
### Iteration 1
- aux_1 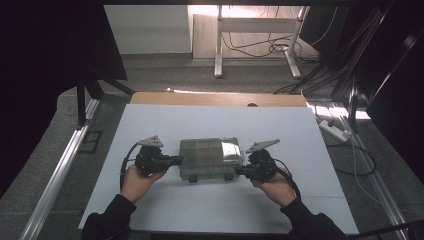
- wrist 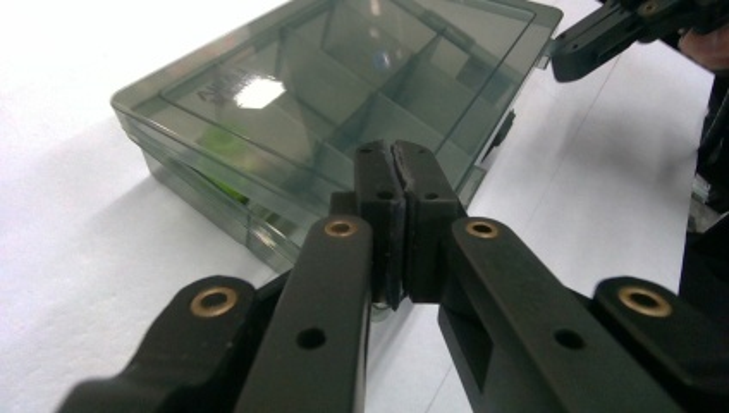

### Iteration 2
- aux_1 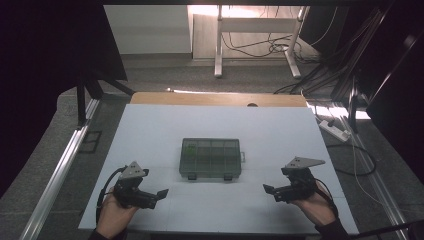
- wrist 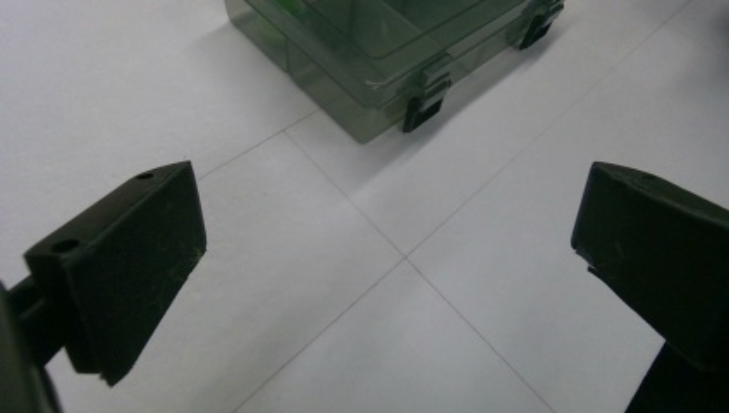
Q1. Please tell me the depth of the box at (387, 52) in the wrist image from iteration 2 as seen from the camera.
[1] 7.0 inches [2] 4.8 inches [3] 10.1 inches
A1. 1

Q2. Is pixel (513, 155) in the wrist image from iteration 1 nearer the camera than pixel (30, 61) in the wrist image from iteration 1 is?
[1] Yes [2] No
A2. 2

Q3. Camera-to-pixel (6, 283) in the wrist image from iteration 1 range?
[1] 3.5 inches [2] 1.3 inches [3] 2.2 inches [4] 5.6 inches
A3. 4

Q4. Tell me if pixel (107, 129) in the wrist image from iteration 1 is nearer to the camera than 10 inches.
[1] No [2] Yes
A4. 2

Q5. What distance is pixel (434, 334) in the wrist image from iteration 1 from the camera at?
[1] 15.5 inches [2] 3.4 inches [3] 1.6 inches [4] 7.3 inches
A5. 4

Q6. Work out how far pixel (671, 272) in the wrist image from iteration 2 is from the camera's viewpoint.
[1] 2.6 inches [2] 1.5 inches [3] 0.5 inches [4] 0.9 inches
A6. 1

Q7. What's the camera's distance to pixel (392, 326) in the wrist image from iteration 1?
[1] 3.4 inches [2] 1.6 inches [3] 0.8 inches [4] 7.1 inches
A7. 4

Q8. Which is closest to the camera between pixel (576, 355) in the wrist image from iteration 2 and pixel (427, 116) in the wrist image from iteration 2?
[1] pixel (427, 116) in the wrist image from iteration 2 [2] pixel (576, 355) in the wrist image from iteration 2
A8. 2

